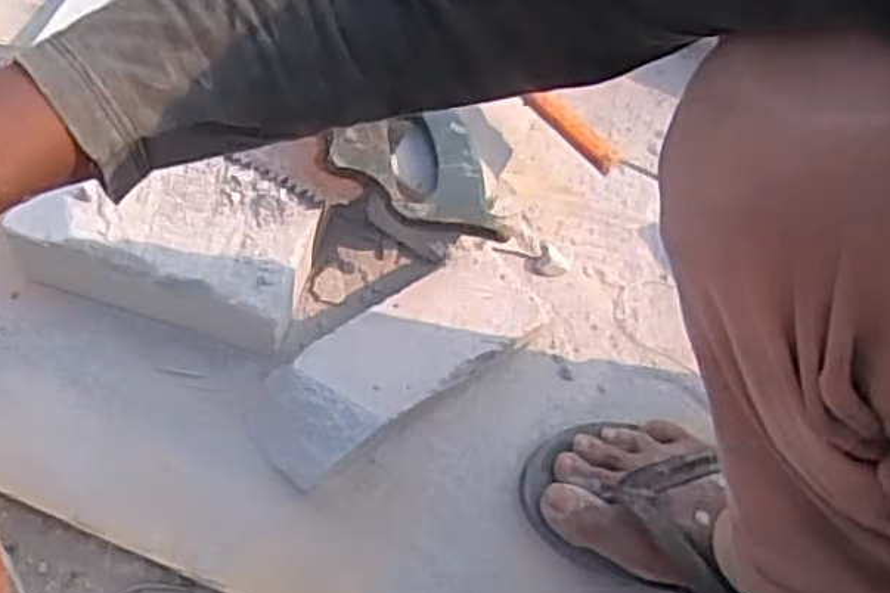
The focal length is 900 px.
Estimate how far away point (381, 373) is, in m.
0.59
